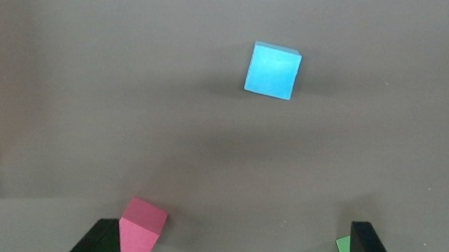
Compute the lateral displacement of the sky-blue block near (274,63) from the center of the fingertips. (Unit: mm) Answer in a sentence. Seen from the wrist camera, the sky-blue block near (274,63) is offset from the fingertips by 27 millimetres right.
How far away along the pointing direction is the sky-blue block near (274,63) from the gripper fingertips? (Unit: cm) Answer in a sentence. The gripper's remaining advance to be level with the sky-blue block near (274,63) is 34.0 centimetres.
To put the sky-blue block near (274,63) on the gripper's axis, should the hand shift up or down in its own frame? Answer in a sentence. To aim directly at the sky-blue block near (274,63), the end effector must shift, in its own frame, up.
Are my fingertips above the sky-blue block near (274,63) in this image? No.
